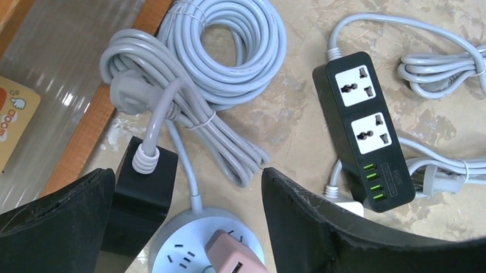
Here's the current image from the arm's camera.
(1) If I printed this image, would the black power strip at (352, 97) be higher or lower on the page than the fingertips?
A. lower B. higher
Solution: B.
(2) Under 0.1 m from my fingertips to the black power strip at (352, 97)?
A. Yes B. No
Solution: B.
